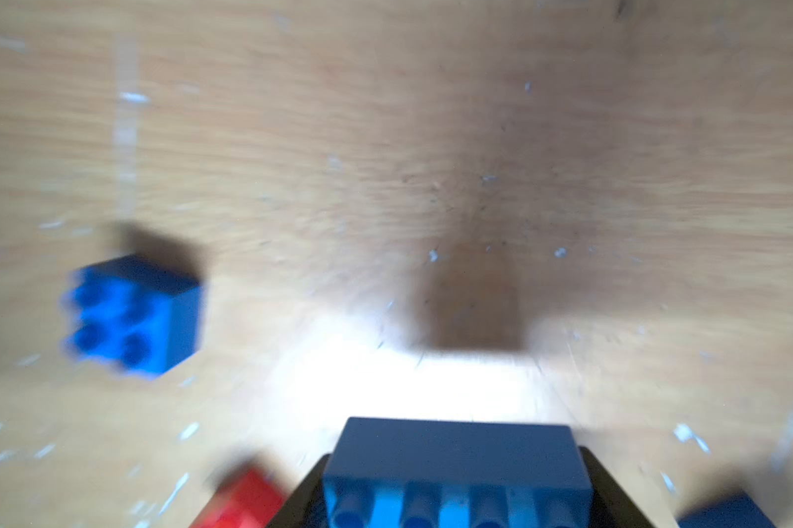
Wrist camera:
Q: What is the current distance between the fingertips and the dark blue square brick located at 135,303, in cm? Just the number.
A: 11.7
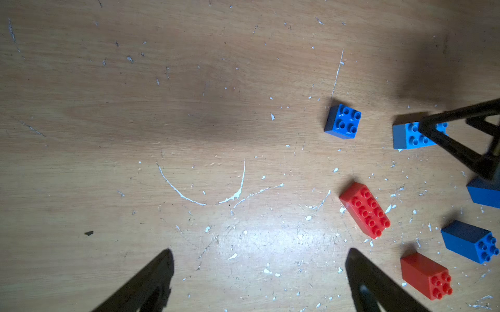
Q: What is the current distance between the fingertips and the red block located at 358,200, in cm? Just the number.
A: 18.5
